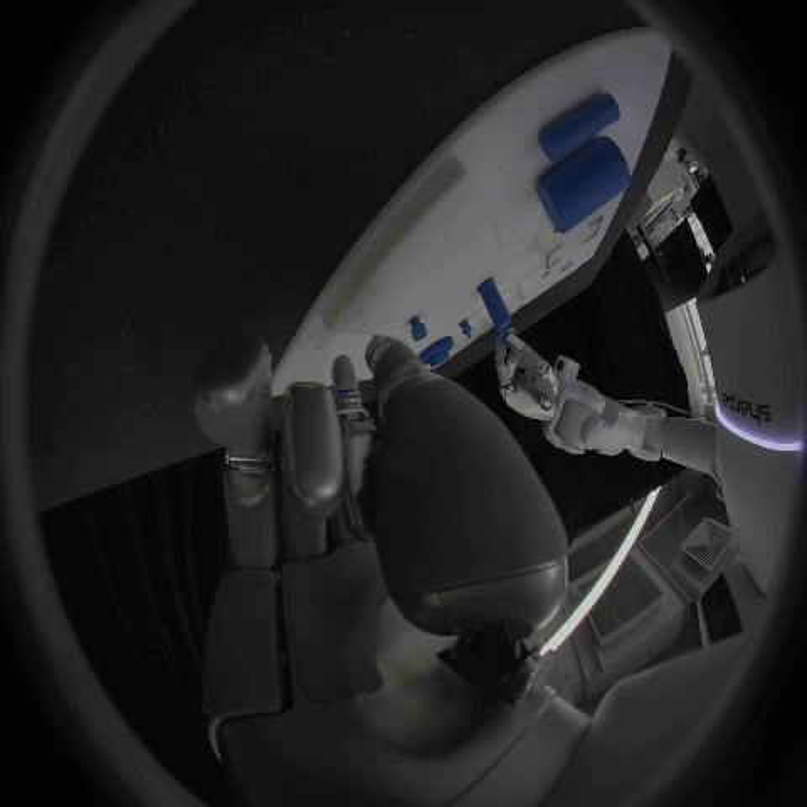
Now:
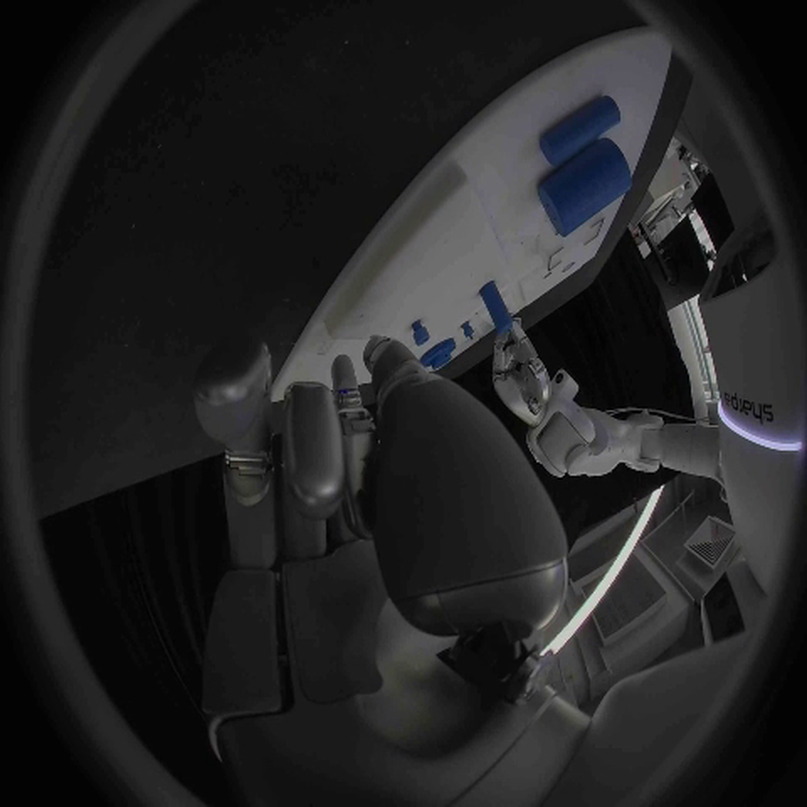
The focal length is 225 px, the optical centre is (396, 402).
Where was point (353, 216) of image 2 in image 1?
[352, 208]
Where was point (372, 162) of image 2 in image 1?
[371, 154]
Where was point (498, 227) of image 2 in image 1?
[497, 224]
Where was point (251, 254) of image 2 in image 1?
[249, 245]
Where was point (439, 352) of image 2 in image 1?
[438, 349]
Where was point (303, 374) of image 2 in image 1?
[301, 371]
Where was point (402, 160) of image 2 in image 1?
[401, 153]
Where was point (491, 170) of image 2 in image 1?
[490, 166]
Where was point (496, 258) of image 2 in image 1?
[495, 254]
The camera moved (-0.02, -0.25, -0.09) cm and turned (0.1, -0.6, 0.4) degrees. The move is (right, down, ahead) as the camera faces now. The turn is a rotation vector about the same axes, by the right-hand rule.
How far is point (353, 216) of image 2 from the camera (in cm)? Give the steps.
Match in image 1: (352, 208)
Lens distortion: too large to triangulate
Depth: about 9.6 cm
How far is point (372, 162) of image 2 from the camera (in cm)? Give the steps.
Match in image 1: (371, 154)
Lens distortion: too large to triangulate
Depth: about 7.6 cm
